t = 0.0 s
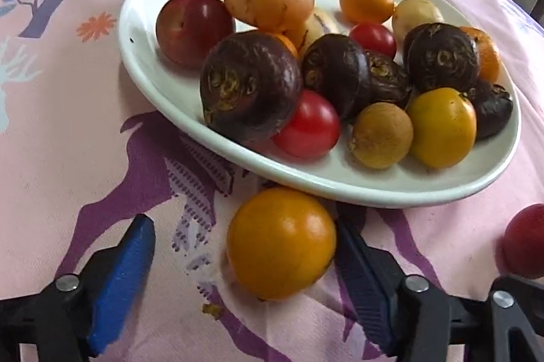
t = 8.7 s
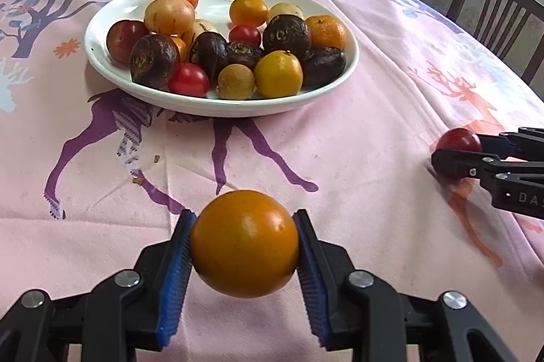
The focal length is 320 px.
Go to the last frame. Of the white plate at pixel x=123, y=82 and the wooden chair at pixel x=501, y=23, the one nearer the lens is the white plate.
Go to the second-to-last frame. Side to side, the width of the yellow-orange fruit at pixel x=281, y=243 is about 4 centimetres.
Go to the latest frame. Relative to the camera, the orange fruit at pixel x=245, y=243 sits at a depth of 9 centimetres.
